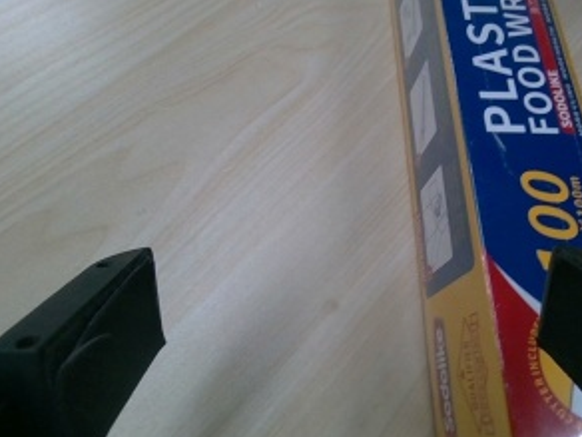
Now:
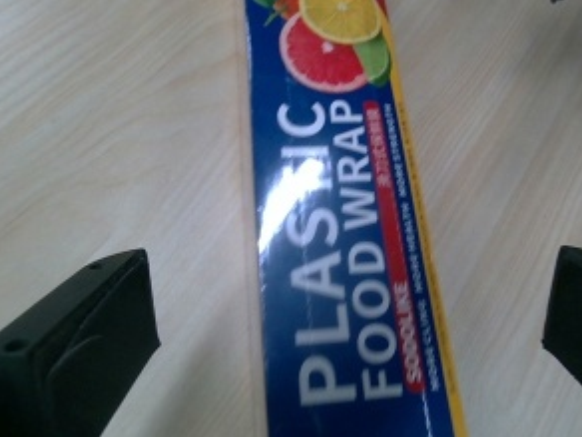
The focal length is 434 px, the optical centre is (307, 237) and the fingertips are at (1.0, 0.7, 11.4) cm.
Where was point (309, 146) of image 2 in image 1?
out of view
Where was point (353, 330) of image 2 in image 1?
[520, 93]
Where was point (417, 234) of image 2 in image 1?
[561, 48]
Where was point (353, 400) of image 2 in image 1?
[524, 133]
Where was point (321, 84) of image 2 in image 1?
out of view
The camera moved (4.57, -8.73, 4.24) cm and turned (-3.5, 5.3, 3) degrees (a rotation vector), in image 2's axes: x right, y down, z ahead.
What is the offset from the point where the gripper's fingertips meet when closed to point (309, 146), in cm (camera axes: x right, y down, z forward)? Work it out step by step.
In image 1: out of view, so can't triangulate
Depth by eye ≈ 12.8 cm
Right of the camera = (x - centre x) * depth / focal length = (309 - 307) * 12.8 / 434 = 0.1 cm
Down from the camera = (y - centre y) * depth / focal length = (146 - 237) * 12.8 / 434 = -2.7 cm
From the fingertips = (right, down, depth) - fingertips = (0.1, -2.7, 12.8) - (1.0, 0.7, 11.4) = (-0.9, -3.4, 1.4) cm
Between the fingers? no
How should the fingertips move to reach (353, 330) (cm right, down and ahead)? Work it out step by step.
In image 1: (520, 93)
Lens distortion: small
Without the rotation = (520, 93) rotated by (3.5, -5.3, -3) degrees = (468, 59)
Parallax in y = 59 - 330 = -271 px
Pixels from centre = 59 - 237 = -178 px
Depth = (focal length * move down - pixels from centre * move ahead) / parallax = (434 * (-8.73) - (-178) * 4.24) / (-271) = (-3788.82 - (-754.72)) / (-271) = -3034.1 / (-271) = 11.2 cm
Right of the camera = (x - centre x) * depth / focal length = (353 - 307) * 11.2 / 434 = 1.2 cm
Down from the camera = (y - centre y) * depth / focal length = (330 - 237) * 11.2 / 434 = 2.4 cm
From the fingertips = (right, down, depth) - fingertips = (1.2, 2.4, 11.2) - (1.0, 0.7, 11.4) = (0.2, 1.7, -0.2) cm
Between the fingers? maybe
